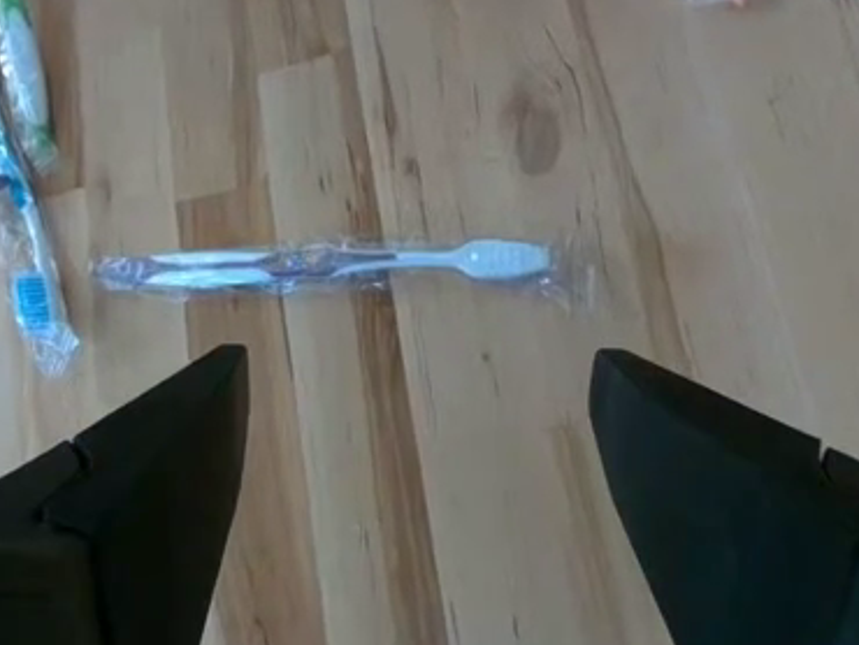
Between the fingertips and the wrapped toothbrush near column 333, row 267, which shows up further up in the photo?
The wrapped toothbrush near column 333, row 267.

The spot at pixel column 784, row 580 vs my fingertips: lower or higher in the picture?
Lower.

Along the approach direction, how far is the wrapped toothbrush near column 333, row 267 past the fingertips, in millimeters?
181 mm.

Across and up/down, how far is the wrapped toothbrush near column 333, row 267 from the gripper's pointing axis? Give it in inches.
Left: 0.8 in; down: 1.8 in.

